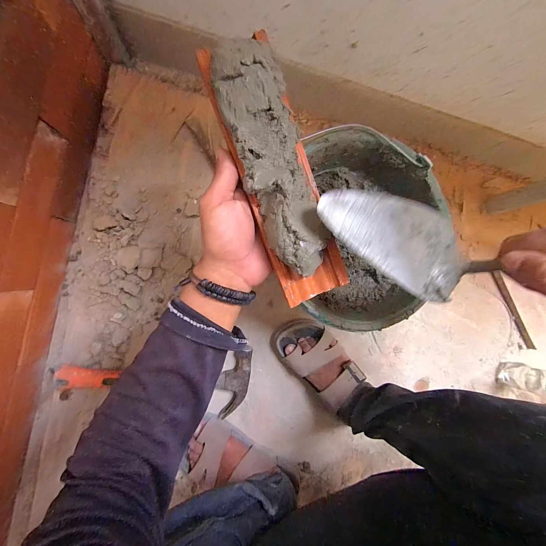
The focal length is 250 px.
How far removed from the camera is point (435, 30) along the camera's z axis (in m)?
0.32

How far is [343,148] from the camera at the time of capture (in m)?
0.35

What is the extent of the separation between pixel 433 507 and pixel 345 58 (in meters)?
0.61

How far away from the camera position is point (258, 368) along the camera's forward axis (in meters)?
0.48

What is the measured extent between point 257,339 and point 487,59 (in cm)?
54.9

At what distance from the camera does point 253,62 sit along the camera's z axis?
18.6cm

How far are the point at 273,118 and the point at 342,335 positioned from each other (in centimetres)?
42.3

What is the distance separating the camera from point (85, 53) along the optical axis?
362 mm

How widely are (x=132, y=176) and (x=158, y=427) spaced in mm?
401

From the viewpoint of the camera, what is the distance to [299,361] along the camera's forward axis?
454mm

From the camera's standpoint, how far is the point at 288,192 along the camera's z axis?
0.652 feet

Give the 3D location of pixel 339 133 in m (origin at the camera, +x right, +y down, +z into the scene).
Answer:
(0.087, -0.183, 0.326)

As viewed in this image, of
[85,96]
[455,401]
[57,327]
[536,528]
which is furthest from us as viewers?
[57,327]

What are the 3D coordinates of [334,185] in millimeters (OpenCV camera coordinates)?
(99, -139, 397)

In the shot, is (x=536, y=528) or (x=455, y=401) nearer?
(x=536, y=528)

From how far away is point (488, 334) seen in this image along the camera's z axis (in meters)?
0.57

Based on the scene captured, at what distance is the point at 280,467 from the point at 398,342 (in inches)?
13.34

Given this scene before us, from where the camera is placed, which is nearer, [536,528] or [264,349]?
[536,528]

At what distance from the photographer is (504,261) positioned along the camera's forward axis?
20.7 cm

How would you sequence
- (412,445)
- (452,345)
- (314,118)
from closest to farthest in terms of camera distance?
(412,445) < (314,118) < (452,345)

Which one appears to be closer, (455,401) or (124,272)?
(455,401)

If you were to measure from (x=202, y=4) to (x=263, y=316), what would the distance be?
0.49 meters

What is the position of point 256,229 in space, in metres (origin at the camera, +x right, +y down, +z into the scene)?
(-0.015, -0.039, 0.227)
